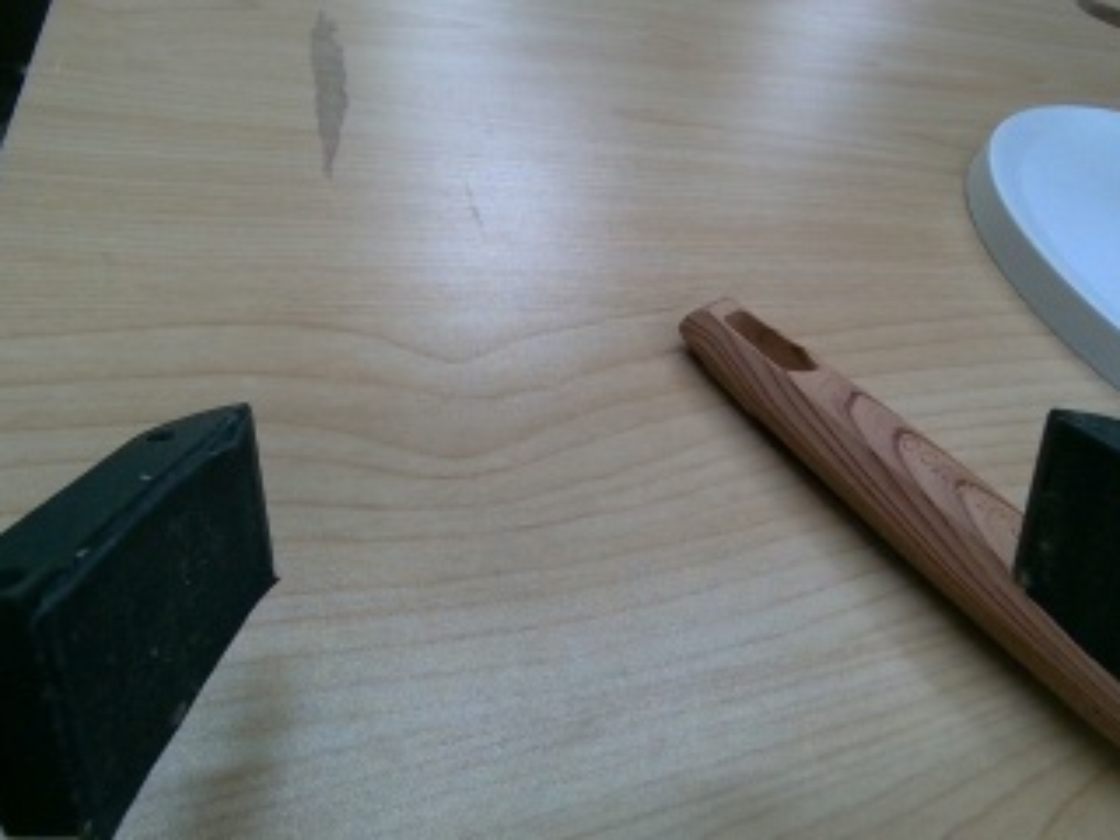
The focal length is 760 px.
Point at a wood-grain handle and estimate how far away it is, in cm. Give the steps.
Position in the image: (943, 516)
Edges: (927, 579), (1000, 499)
Size in the image = sqrt((1000 - 927)^2 + (579 - 499)^2) = 108 px
Physical size: about 2.0 cm
Distance = focal length * physical size / size in the image = 760 * 2.0 / 108 = 14.1 cm
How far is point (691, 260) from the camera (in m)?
0.198
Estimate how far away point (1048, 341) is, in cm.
20.9
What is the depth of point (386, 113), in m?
0.214
